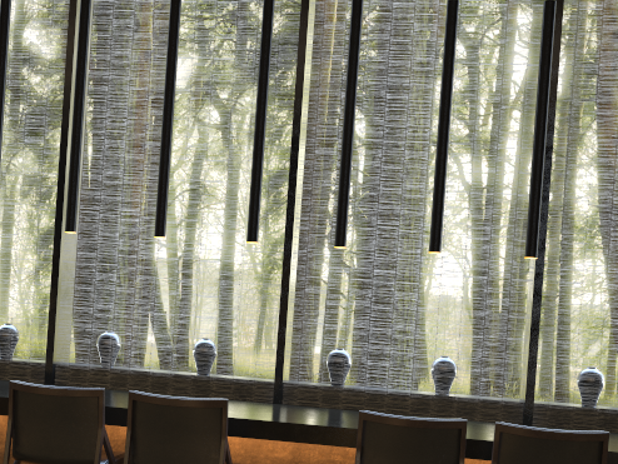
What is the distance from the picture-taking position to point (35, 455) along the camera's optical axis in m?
5.00

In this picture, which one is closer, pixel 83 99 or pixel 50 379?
pixel 83 99

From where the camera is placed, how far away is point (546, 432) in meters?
4.69

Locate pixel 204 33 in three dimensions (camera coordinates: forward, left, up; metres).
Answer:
(20.50, 1.93, 3.61)

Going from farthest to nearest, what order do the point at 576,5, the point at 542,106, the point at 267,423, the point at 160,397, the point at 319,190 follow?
the point at 319,190 > the point at 576,5 > the point at 542,106 > the point at 267,423 > the point at 160,397

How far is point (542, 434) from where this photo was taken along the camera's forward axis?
4.69 m

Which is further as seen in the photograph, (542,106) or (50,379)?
(50,379)

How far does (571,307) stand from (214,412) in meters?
15.4

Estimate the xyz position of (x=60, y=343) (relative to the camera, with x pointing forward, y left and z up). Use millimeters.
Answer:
(7067, 1615, -722)

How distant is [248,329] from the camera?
20.0 m

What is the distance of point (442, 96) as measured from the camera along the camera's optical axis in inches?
225

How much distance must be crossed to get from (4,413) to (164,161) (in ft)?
5.08

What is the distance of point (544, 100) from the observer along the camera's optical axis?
5.66 m

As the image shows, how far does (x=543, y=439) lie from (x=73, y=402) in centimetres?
207

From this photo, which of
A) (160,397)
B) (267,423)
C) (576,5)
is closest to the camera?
(160,397)

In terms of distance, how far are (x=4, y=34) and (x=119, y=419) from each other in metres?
2.20

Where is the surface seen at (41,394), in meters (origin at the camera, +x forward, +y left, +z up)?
(4.95, 1.22, -0.74)

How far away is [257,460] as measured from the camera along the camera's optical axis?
5626 millimetres

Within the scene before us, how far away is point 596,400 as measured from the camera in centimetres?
673

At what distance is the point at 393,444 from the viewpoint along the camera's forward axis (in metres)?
4.81

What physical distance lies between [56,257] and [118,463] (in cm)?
221

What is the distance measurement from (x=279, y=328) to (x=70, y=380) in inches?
55.9

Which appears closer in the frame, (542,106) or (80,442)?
(80,442)
